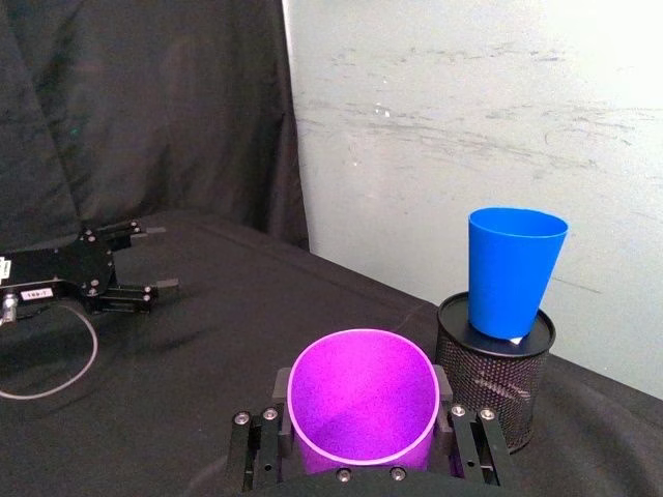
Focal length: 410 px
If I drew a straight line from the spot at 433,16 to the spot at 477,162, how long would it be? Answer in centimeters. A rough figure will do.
roughly 25 cm
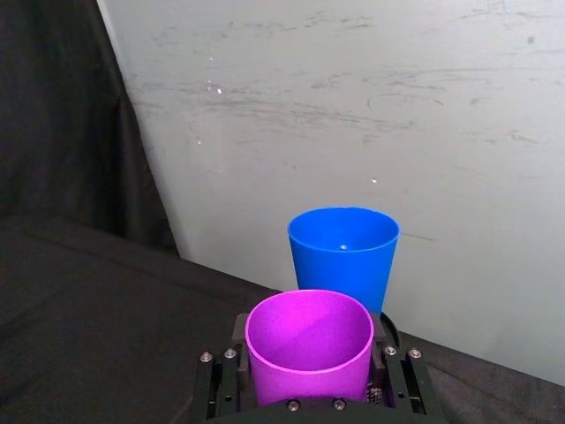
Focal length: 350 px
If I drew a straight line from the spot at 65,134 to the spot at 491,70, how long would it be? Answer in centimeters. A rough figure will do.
roughly 75 cm
